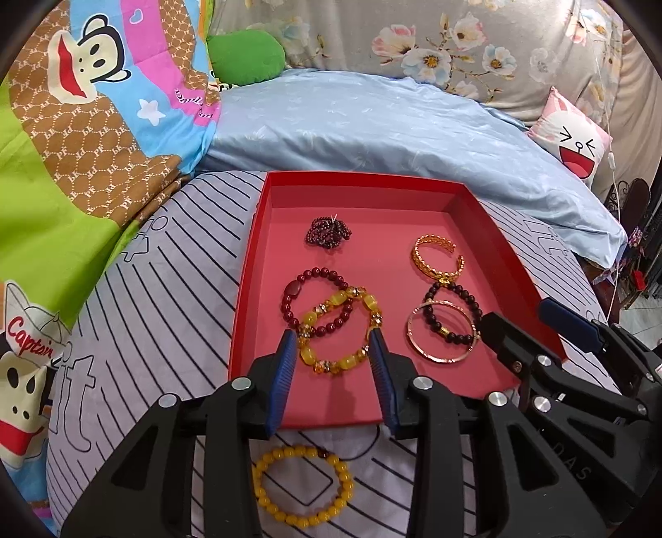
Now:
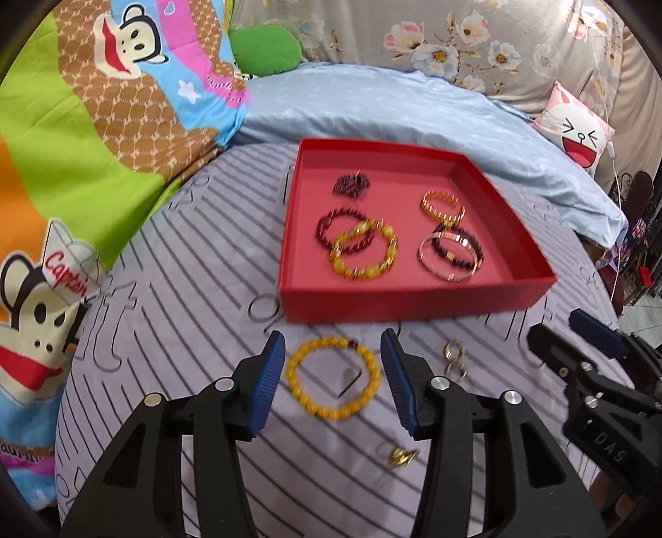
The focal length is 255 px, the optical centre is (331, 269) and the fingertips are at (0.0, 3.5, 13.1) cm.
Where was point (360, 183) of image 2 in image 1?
[337, 233]
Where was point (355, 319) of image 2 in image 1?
[326, 423]
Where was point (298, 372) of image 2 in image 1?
[264, 479]
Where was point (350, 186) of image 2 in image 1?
[325, 236]
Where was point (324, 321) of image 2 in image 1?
[290, 425]
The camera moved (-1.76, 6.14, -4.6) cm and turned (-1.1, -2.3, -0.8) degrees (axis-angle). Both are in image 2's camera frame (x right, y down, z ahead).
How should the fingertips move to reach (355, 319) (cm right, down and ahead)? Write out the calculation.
Same point in image 1: (326, 423)
Lens distortion: too large to triangulate
Depth by eye ≈ 18.6 cm
Right of the camera ≈ 1.8 cm
Down from the camera ≈ 3.8 cm
From the fingertips = (right, down, depth) - fingertips = (1.8, 3.8, 18.6) - (0.0, 3.5, 13.1) = (1.8, 0.3, 5.5) cm
Between the fingers? no
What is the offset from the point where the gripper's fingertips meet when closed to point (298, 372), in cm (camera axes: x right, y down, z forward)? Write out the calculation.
Same point in image 1: (264, 479)
Lens distortion: too large to triangulate
Depth by eye ≈ 16.9 cm
Right of the camera ≈ -2.3 cm
Down from the camera ≈ 7.3 cm
From the fingertips = (right, down, depth) - fingertips = (-2.3, 7.3, 16.9) - (0.0, 3.5, 13.1) = (-2.3, 3.8, 3.8) cm
Between the fingers? no
